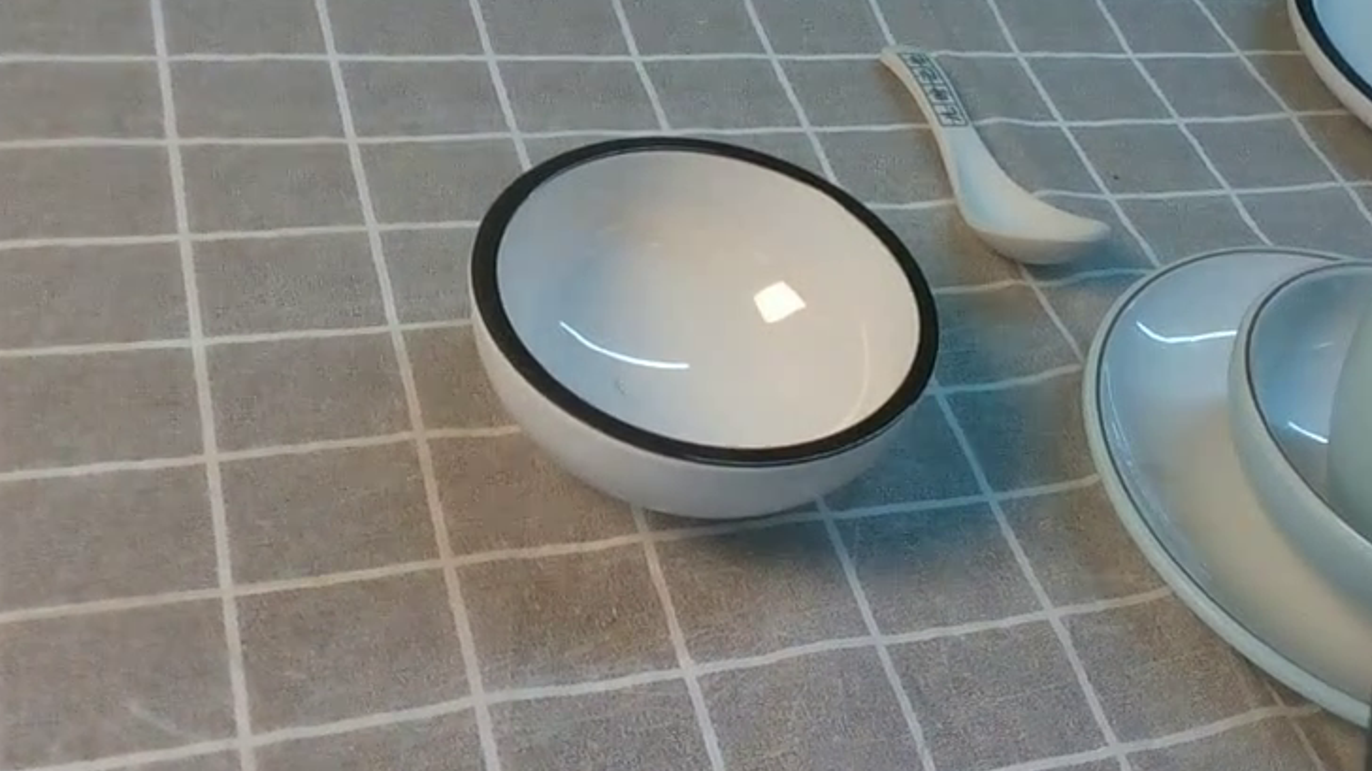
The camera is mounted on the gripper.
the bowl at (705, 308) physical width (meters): 0.110
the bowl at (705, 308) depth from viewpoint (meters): 0.445
